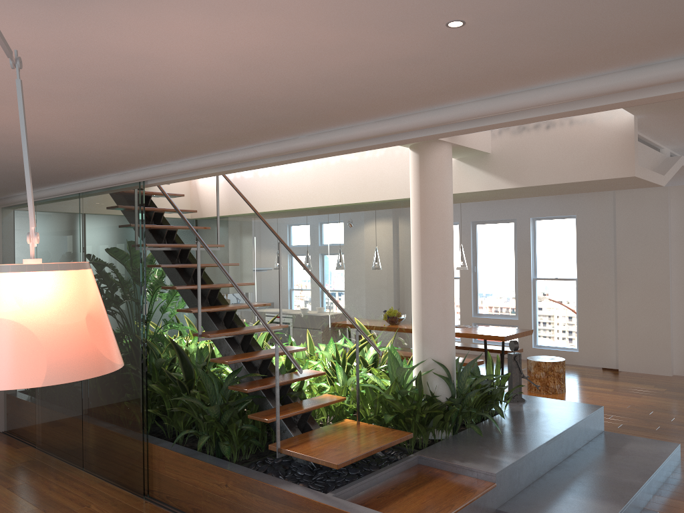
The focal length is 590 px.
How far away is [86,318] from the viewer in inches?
48.2

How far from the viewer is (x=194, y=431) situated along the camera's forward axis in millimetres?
4058

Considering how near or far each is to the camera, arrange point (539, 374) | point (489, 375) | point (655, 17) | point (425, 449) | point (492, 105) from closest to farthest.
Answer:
point (655, 17) → point (492, 105) → point (425, 449) → point (489, 375) → point (539, 374)

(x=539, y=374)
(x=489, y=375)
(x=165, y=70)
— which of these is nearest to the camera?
(x=165, y=70)

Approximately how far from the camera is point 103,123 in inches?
108

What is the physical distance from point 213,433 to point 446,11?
3261mm

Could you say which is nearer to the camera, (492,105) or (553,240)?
(492,105)

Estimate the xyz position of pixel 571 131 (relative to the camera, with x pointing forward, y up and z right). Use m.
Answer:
(4.56, 0.96, 1.77)

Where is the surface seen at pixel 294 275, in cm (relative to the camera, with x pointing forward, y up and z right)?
(675, -22, -54)

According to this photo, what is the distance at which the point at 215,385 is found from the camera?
13.3 ft

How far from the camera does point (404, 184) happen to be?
5576 mm

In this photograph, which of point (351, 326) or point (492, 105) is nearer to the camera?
point (492, 105)

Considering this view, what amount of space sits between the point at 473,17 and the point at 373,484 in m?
2.88

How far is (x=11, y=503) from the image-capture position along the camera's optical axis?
4212 millimetres

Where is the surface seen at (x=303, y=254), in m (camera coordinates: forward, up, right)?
(6.65, 0.02, -0.43)

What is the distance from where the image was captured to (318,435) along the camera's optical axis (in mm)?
3950

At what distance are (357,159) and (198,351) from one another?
242 centimetres

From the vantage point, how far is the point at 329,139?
294 centimetres

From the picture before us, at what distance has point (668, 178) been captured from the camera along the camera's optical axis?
5041 millimetres

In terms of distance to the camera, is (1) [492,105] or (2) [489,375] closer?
(1) [492,105]

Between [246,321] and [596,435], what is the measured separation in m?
4.09

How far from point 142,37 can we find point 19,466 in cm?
460

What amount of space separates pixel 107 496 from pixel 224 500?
1120 millimetres
